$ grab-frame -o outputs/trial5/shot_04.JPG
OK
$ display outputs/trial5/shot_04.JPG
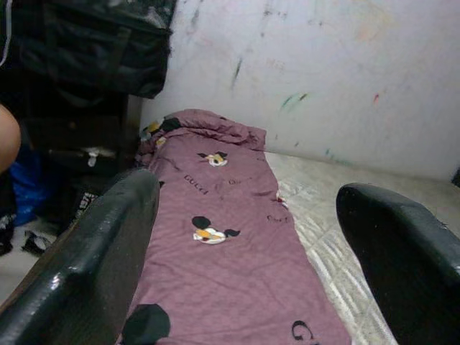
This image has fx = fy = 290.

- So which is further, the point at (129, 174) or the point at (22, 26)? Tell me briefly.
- Probably the point at (22, 26).
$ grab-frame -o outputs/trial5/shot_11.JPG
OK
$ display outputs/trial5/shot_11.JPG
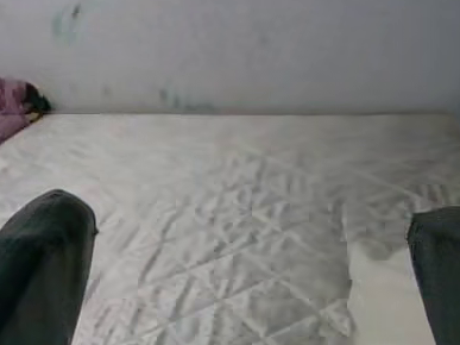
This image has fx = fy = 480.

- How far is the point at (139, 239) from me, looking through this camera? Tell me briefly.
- Somewhere near 88.8 cm.
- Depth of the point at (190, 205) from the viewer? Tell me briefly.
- Depth: 99.1 cm.
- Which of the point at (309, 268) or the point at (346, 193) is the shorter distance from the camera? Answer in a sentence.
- The point at (309, 268) is nearer the lens.
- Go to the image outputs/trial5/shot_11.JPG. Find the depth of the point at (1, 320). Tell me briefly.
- Estimated at 6.0 cm.
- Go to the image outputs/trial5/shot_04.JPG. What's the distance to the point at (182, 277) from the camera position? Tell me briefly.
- 62.8 cm or so.
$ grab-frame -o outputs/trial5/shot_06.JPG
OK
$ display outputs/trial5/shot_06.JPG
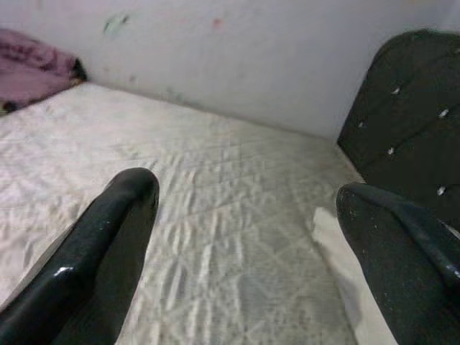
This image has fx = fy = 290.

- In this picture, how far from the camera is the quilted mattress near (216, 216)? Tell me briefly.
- Approximately 76.0 cm.
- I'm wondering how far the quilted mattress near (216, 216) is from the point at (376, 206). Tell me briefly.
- 69.2 cm or so.
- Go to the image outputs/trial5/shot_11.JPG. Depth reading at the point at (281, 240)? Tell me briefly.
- Approximately 86.1 cm.
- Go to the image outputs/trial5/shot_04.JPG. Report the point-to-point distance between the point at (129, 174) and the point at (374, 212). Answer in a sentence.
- I get 7.3 cm.
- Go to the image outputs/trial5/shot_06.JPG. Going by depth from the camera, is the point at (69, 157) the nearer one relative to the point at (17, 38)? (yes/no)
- yes
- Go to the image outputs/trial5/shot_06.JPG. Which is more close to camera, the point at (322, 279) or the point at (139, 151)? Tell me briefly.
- The point at (322, 279), it seems.
